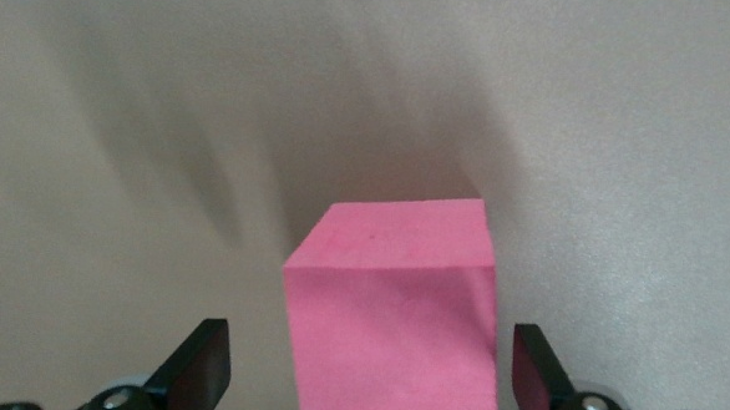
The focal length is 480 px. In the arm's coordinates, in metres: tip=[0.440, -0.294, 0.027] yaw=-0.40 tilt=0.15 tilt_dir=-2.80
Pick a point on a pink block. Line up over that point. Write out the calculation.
Pink block: at (391, 279)
Spot straight below the gripper: (372, 348)
Offset right in the picture ≈ 0.011 m
Offset up in the picture ≈ 0.037 m
Picture right, in the arm's axes = (cos(yaw), sin(yaw)) = (cos(-0.40), sin(-0.40)) = (0.921, -0.389)
Picture up, in the arm's axes = (-sin(yaw), cos(yaw)) = (0.389, 0.921)
Move = offset right × picture right + offset up × picture up = 0.011 × (0.921, -0.389) + 0.037 × (0.389, 0.921) = (0.025, 0.030) m
Goal = tip + move = (0.440, -0.294) + (0.025, 0.030) = (0.465, -0.264) m
Distance to move = √(0.025² + 0.030²) = 0.039 m
Lined up already (within 0.02 m)? 0.039 ≥ 0.02, so no
